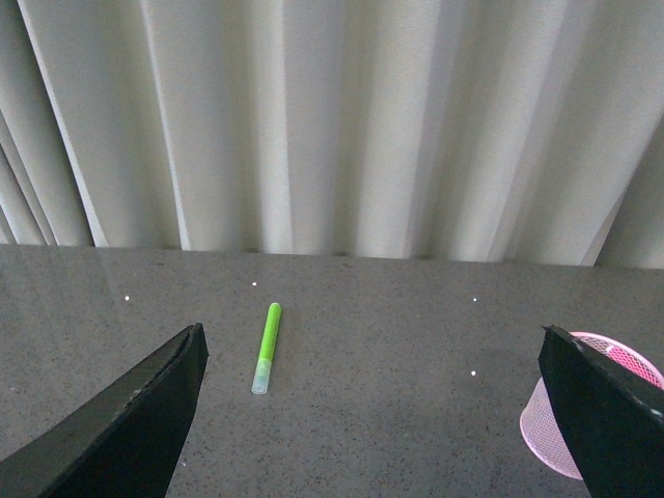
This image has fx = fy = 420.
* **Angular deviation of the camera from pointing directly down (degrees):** 58°
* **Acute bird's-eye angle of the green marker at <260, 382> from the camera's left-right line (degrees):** 89°
